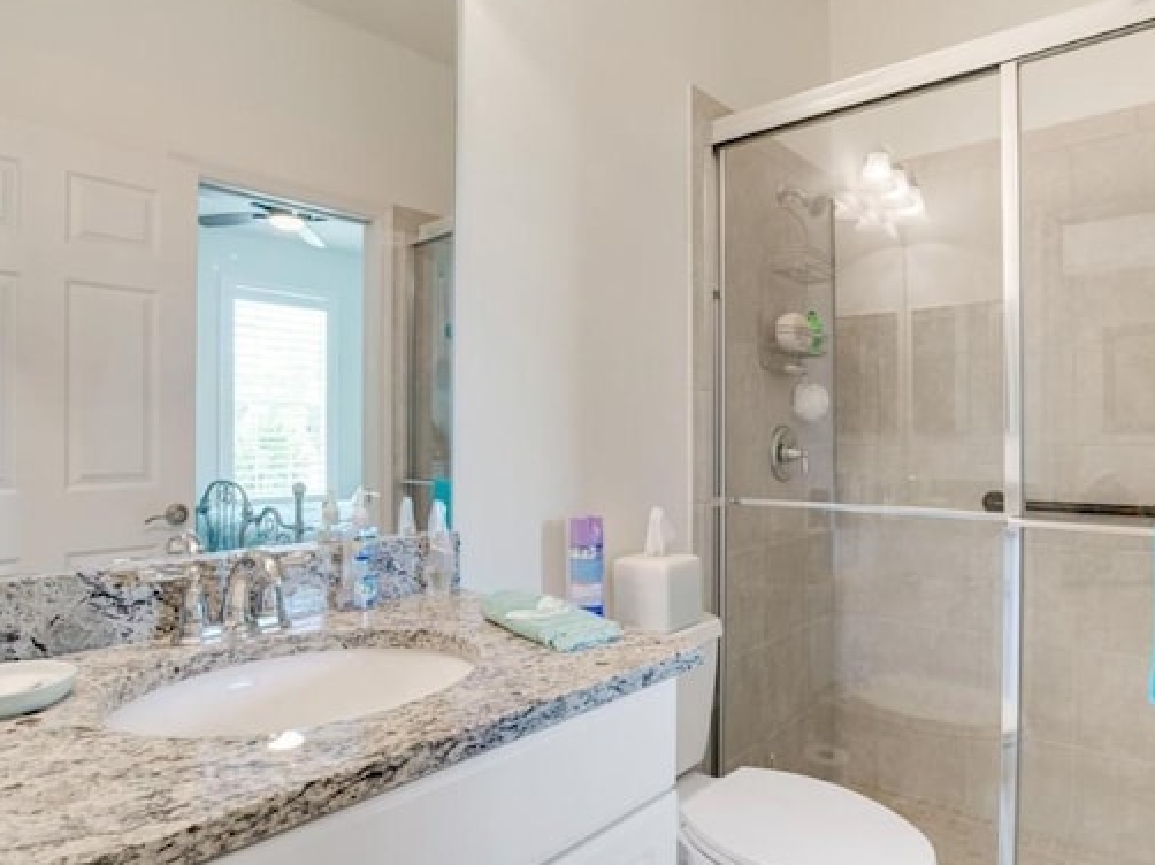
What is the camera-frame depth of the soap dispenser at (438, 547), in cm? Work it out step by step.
Edges: (440, 501), (437, 593)
Physical size across the view ≈ 15.9 cm
Apparent size = √((440 - 437)² + (593 - 501)²) = 92 px
Focal length ≈ 780 px
Depth = focal length · physical size / apparent size = 780 · 15.9 / 92 = 134.8 cm
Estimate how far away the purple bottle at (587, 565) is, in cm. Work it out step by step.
Edges: (585, 515), (585, 609)
Physical size across the view ≈ 19.1 cm
Apparent size = 609 - 515 = 94 px
Depth = focal length · physical size / apparent size = 780 · 19.1 / 94 = 158.5 cm
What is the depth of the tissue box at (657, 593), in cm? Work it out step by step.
Edges: (611, 593), (703, 593)
Physical size across the view ≈ 19.4 cm
Apparent size = 703 - 611 = 92 px
Depth = focal length · physical size / apparent size = 780 · 19.4 / 92 = 164.5 cm
